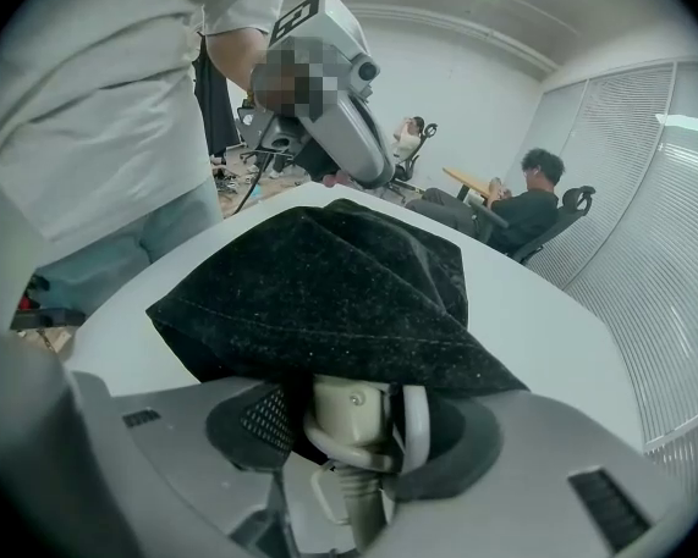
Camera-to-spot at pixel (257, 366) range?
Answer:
0.074 meters.
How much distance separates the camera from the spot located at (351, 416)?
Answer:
0.071 meters.
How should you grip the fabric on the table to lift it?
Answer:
Pinch a raised fold, then lift gently.
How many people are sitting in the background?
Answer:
Two.
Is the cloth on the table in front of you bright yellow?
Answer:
No, the cloth is black.
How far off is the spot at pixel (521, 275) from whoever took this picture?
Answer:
0.318 meters.
